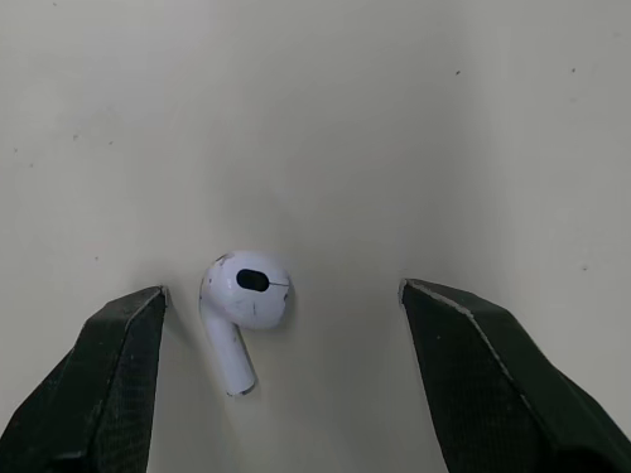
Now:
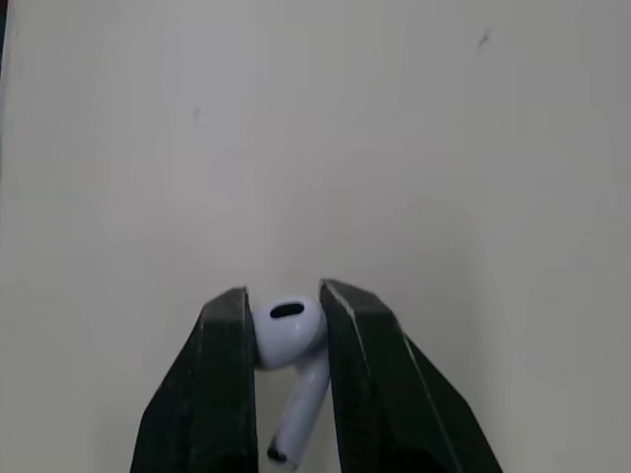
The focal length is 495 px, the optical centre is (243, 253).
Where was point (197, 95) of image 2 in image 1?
out of view
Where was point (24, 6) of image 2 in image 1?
out of view
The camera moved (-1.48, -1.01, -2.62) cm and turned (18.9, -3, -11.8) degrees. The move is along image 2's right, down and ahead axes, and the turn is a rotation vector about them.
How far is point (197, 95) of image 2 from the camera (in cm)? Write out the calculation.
Match in image 1: out of view, so can't triangulate
Depth by eye ≈ 14.0 cm
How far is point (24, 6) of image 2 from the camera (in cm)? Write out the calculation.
Match in image 1: out of view, so can't triangulate
Depth by eye ≈ 15.1 cm
